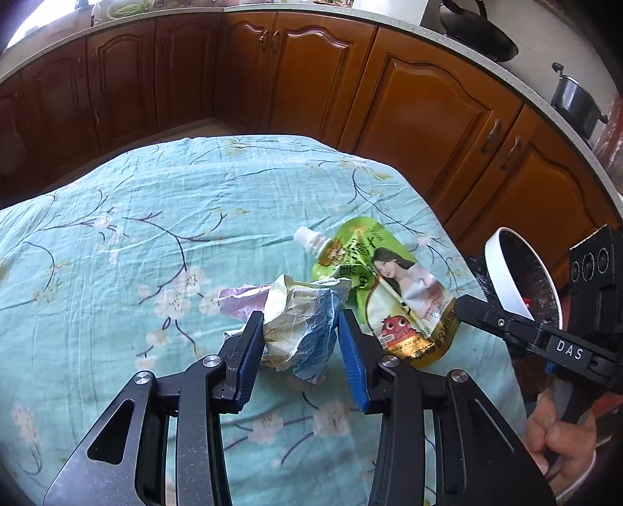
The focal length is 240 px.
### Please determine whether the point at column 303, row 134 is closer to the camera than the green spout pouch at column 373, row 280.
No.

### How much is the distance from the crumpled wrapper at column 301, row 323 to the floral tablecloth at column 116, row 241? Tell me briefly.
Best guess: 7.1 inches.

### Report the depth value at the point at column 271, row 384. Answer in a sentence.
That's 5.4 inches.

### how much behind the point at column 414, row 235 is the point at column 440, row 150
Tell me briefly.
Approximately 11.8 inches.

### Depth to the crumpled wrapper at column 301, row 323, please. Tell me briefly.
4.3 inches or so.

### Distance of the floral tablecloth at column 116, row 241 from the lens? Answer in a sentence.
It's roughly 6.6 inches from the lens.

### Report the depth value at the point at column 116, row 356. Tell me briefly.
Around 4.6 inches.

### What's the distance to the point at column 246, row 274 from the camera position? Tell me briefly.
Depth: 7.1 inches.

